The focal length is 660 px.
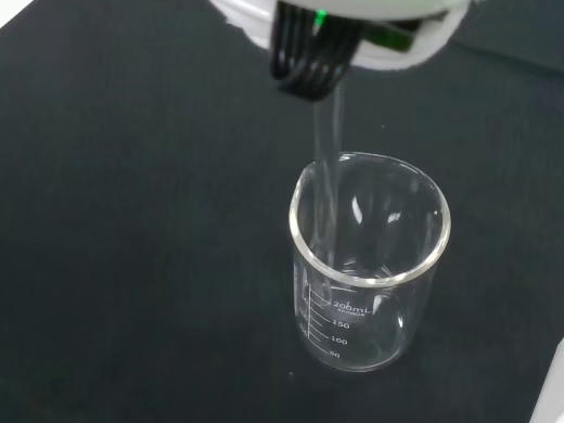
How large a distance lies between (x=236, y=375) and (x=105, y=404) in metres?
0.066

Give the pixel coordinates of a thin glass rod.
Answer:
(329, 186)

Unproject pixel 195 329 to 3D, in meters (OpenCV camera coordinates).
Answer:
(-0.046, 0.063, 0.357)

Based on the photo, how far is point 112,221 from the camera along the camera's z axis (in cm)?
39.9

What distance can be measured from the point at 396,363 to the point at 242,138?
0.588 feet

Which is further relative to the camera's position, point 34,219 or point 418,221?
point 34,219

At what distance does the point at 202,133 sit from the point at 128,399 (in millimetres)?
181

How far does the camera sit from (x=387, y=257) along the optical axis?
1.113 ft

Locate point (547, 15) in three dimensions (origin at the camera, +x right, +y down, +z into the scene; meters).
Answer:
(0.199, -0.148, 0.502)

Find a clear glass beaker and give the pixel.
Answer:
(370, 260)

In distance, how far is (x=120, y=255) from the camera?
38.5 centimetres

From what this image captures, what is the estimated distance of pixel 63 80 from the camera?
47.3cm

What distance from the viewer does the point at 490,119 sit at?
0.440m

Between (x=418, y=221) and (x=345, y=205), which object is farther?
(x=345, y=205)

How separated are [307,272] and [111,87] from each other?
257 millimetres

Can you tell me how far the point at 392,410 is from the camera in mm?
329

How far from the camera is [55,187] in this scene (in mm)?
416

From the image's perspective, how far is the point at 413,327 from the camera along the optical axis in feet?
1.085

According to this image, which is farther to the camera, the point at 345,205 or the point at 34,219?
the point at 34,219
